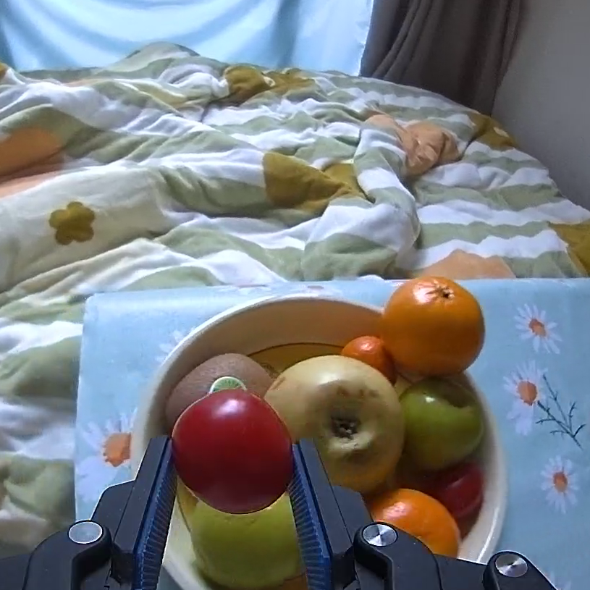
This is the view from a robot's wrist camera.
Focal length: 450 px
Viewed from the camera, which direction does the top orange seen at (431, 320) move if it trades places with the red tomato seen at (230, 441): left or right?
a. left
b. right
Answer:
a
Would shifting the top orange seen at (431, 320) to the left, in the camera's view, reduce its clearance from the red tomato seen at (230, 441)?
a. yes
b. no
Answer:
a
